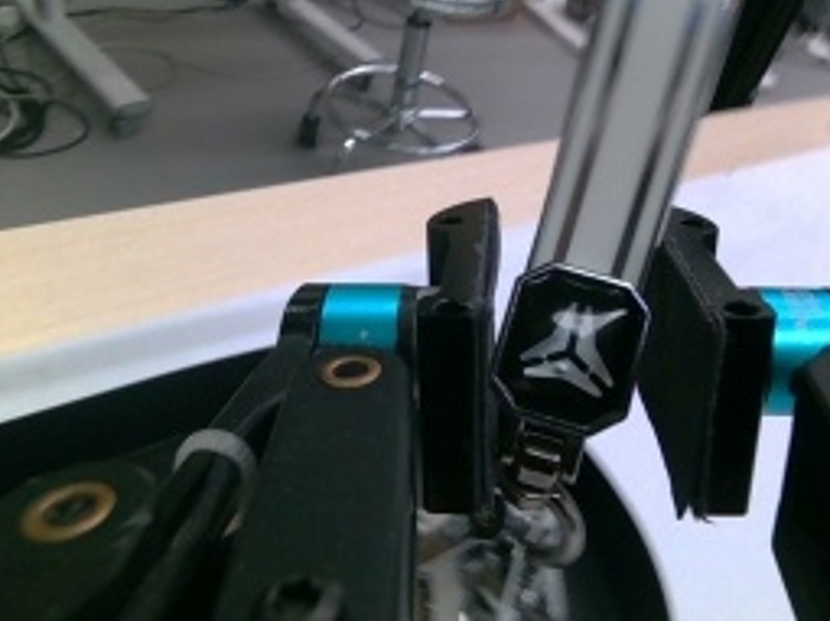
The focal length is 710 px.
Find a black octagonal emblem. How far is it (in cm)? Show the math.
Pixel: (567, 343)
Edges: (550, 428), (589, 273)
Apparent size = √((589 − 550)² + (428 − 273)²) = 160 px
True size ≈ 2.0 cm
Depth = focal length × true size / apparent size = 710 × 2.0 / 160 = 8.9 cm
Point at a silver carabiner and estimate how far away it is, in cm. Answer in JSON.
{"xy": [623, 86], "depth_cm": 8.5}
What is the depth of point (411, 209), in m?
0.364
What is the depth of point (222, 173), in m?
1.361
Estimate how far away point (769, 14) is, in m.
1.307
